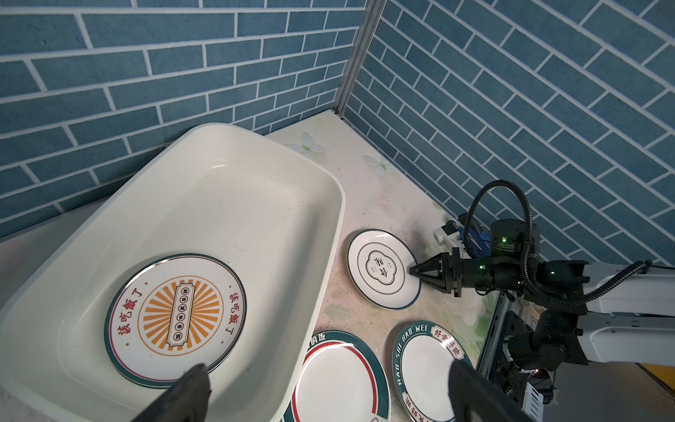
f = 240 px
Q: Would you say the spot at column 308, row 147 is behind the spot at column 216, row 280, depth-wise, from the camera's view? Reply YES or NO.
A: YES
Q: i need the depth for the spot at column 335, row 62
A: About 73.8 centimetres
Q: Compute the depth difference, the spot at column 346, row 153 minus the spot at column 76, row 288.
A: About 44.7 centimetres
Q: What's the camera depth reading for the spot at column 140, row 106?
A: About 39.7 centimetres
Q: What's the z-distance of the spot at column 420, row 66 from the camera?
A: About 70.9 centimetres
